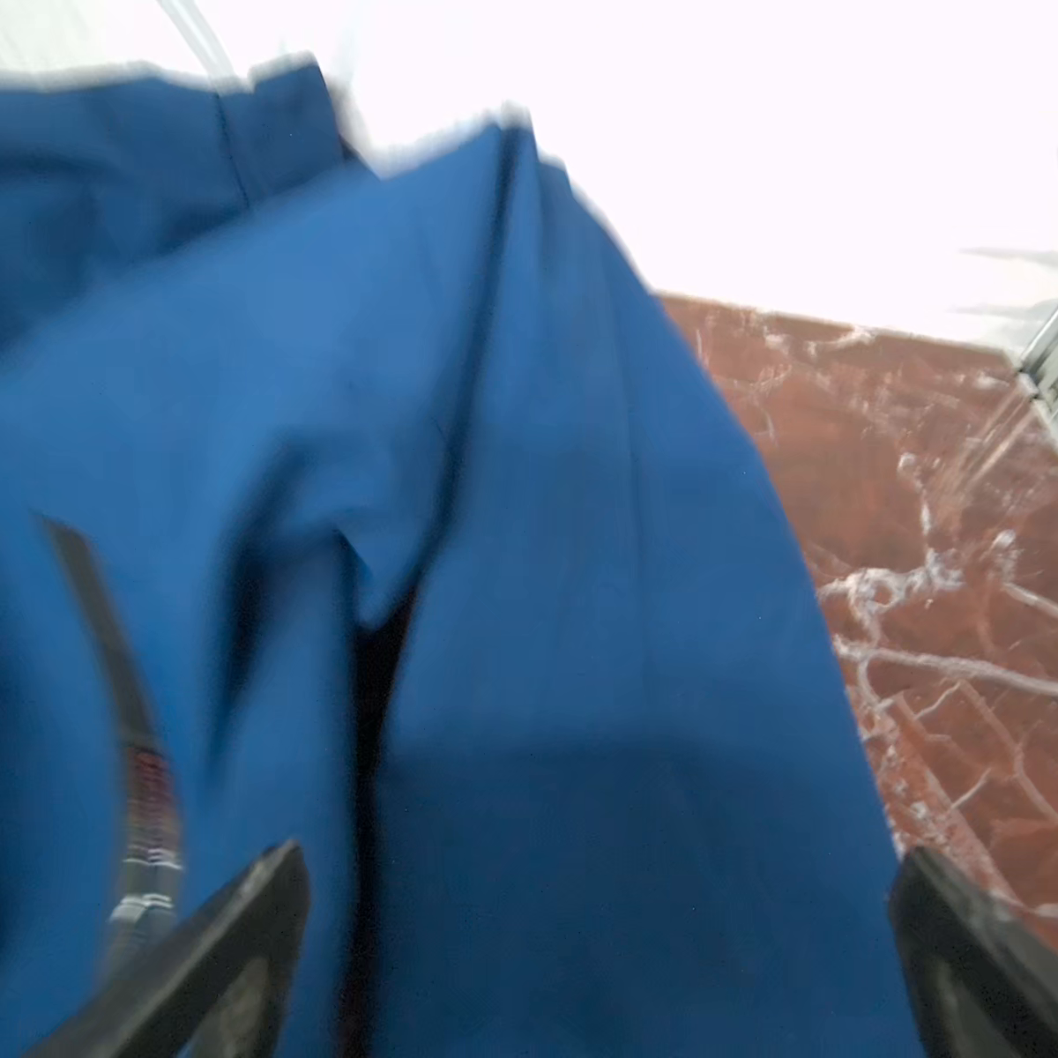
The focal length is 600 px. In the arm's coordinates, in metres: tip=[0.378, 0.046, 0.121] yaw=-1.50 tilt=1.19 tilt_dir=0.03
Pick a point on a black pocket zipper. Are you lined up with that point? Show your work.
Black pocket zipper: at (100, 631)
Spot straight below the gripper: (545, 978)
Offset right in the image ≈ -0.117 m
Offset up in the image ≈ 0.058 m
Image right, in the arm's axes = (cos(yaw), sin(yaw)) = (cos(-1.50), sin(-1.50)) = (0.071, -0.997)
Image up, in the arm's axes = (-sin(yaw), cos(yaw)) = (0.997, 0.071)
Move = offset right × image right + offset up × image up = -0.117 × (0.071, -0.997) + 0.058 × (0.997, 0.071) = (0.050, 0.121) m
Goal = tip + move = (0.378, 0.046) + (0.050, 0.121) = (0.428, 0.167) m
Distance to move = √(0.050² + 0.121²) = 0.131 m
Lined up (within 0.02 m)? 0.131 ≥ 0.02, so no
